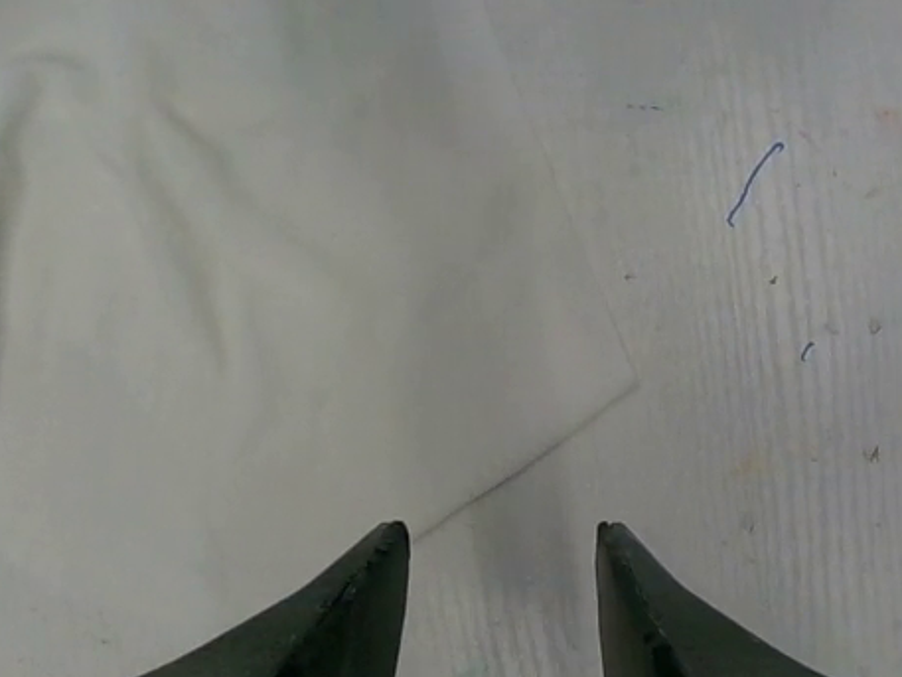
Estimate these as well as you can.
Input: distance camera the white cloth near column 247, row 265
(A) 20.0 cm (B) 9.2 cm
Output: (A)
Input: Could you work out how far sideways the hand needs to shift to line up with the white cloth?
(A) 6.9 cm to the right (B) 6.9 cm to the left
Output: (B)
